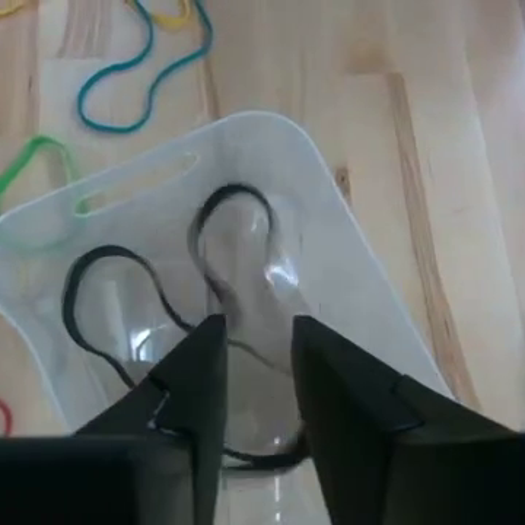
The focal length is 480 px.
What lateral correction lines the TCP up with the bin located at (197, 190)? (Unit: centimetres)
left by 2.6
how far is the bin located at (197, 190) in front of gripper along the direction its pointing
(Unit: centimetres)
16.7
